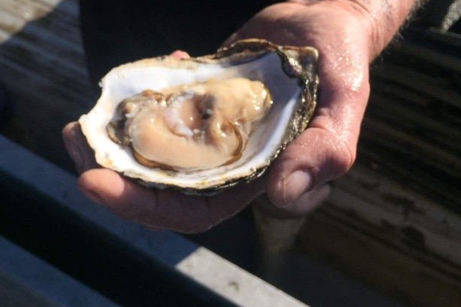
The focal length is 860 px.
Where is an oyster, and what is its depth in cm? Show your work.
Location: (203, 114)
Edge pixels: (88, 143), (315, 87)
Apparent size = √((315 - 88)² + (143 - 87)²) = 234 px
True size ≈ 12.0 cm
Distance from the camera = focal length × true size / apparent size = 860 × 12.0 / 234 = 44.1 cm
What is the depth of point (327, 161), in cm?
38.4
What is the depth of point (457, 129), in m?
0.525
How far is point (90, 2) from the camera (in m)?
0.633
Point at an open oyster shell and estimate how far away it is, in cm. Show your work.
Location: (216, 67)
Edge pixels: (86, 136), (317, 82)
Apparent size = √((317 - 86)² + (136 - 82)²) = 237 px
True size ≈ 12.0 cm
Distance from the camera = focal length × true size / apparent size = 860 × 12.0 / 237 = 43.5 cm
